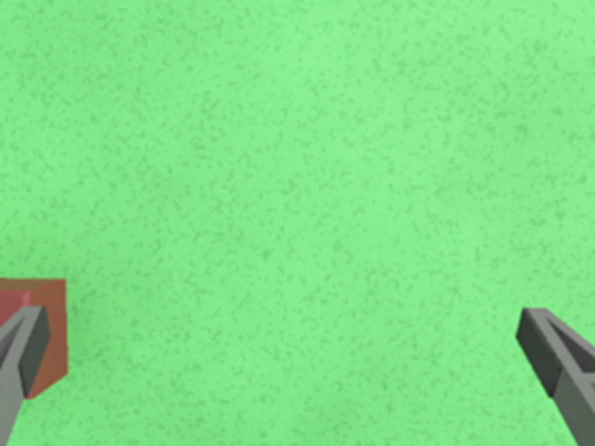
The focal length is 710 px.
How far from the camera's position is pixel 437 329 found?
199 mm

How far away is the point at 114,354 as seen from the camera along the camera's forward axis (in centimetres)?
20.4

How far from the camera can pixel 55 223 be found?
20.3 cm

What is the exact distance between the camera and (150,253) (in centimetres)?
20.2

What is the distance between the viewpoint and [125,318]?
0.667 feet

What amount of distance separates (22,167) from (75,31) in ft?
0.14

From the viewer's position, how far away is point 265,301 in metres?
0.20

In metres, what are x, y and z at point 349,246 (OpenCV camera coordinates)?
(0.014, 0.006, 0.199)

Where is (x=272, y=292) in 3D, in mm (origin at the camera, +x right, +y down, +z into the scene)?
(-7, 20, 201)

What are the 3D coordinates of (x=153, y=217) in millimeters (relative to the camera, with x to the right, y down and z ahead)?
(-42, -2, 201)

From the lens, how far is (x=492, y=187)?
197 millimetres

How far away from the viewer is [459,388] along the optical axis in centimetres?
20.0

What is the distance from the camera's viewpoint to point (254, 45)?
19.8 centimetres
